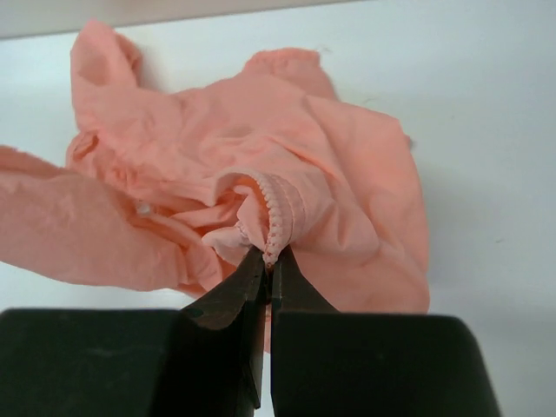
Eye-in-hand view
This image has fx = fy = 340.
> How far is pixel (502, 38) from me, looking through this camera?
0.466 m.
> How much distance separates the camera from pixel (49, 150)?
0.560 m.
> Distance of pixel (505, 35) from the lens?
0.466 m.
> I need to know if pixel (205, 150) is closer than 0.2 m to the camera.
No.
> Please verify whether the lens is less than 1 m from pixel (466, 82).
Yes.
